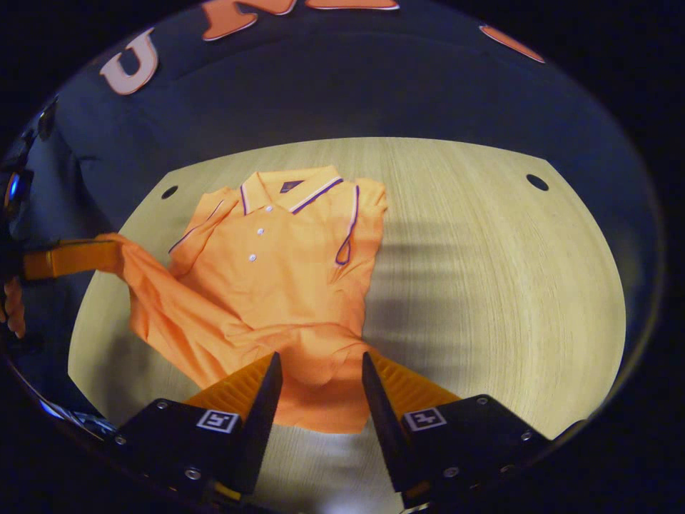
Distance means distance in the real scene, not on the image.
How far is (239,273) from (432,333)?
22.2 centimetres

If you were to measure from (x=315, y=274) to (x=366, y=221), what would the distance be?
0.296ft

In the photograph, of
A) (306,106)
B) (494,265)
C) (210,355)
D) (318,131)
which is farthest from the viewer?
(318,131)

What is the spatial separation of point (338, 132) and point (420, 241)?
0.352 metres

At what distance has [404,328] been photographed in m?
0.200

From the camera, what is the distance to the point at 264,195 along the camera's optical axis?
0.325 m

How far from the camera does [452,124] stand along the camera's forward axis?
1.205 feet

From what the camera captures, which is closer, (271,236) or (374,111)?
(271,236)

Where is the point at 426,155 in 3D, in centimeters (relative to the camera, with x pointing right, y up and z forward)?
(16.4, 21.7, 37.5)

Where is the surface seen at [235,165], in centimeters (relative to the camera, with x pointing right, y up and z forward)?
(-23.6, 23.7, 43.8)

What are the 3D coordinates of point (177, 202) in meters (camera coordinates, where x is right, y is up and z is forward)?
(-0.352, 0.139, 0.387)

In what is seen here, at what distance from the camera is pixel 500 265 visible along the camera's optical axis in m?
0.222

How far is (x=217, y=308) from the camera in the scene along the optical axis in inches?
8.21

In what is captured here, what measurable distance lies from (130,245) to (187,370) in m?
0.175

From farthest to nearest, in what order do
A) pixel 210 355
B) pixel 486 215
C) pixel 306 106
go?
1. pixel 306 106
2. pixel 486 215
3. pixel 210 355

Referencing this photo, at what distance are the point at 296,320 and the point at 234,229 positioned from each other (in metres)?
0.178

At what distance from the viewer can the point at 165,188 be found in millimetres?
450

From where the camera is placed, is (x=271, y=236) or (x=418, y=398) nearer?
(x=418, y=398)

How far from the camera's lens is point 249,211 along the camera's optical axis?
311mm

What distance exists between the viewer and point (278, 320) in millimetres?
209

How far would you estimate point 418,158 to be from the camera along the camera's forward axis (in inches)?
14.53

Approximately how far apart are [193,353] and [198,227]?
0.214 meters

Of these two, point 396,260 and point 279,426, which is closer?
point 279,426
